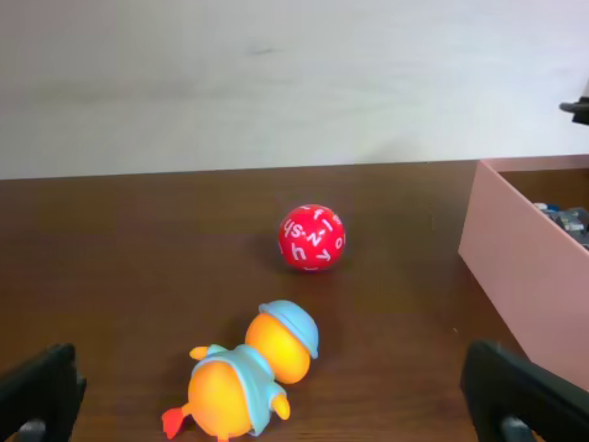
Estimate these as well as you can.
Q1. Would a student be correct in claiming the camera is closer to the ball than to the duck?
A1. no

Q2. Which side of the photo, top or bottom, should a crop start from so that the ball disappears before the duck?
A2. top

Q3. Adding atmospheric haze in post, where far objects fade toward gray, which of the ball or the duck would keep more of its original color?
A3. the duck

